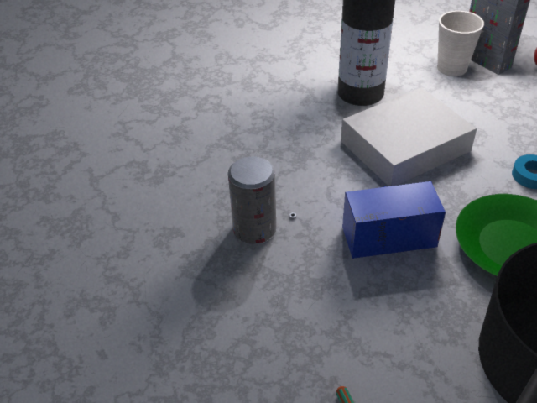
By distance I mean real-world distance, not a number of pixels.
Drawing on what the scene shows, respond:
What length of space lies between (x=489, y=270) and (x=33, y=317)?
629 millimetres

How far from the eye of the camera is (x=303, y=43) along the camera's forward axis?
4.533 feet

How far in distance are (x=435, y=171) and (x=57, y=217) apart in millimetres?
611

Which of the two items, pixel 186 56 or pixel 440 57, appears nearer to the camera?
pixel 440 57

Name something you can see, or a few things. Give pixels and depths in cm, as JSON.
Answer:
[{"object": "box", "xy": [407, 136], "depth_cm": 108.3}, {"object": "can", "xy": [252, 199], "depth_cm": 92.0}]

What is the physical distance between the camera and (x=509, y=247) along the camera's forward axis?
969 millimetres

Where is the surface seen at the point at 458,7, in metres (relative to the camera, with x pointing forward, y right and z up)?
(1.471, 0.420, 0.430)

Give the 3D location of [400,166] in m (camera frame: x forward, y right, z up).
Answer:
(1.044, 0.208, 0.055)

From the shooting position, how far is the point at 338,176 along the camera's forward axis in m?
1.091

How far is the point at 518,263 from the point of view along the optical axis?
83.6cm

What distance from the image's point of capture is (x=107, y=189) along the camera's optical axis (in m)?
1.083

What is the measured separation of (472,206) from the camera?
39.65 inches

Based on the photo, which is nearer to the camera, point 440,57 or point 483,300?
point 483,300

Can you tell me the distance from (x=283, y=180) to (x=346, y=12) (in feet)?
1.001

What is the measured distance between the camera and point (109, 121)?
121.1cm

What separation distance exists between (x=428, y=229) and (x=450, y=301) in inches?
4.18

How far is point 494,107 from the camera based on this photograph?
1.211m
